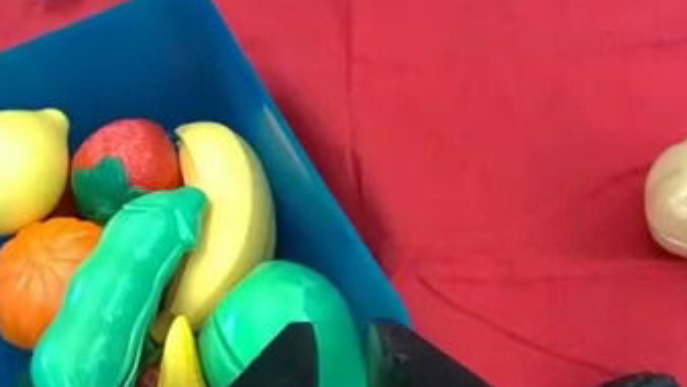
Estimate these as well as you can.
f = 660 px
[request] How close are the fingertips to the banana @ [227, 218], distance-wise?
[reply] ~12.6 cm
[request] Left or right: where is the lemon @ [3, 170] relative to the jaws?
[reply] Left
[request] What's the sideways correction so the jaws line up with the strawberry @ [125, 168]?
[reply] Left: 6.3 cm
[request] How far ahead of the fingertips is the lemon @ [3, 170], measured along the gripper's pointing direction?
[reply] ~13.2 cm
